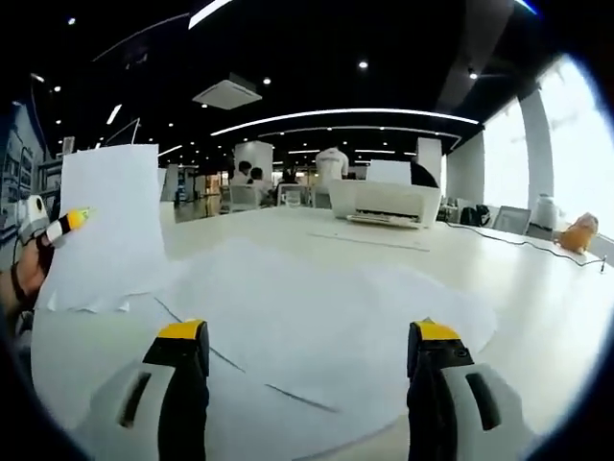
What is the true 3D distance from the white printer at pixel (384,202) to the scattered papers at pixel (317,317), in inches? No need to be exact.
25
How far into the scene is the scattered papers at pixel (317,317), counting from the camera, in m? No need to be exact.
0.17
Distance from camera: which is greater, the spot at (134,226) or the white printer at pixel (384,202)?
white printer at pixel (384,202)
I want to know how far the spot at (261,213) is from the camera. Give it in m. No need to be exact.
0.86
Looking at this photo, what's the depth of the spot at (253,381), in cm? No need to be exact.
10
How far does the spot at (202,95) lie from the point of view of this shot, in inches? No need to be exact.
97
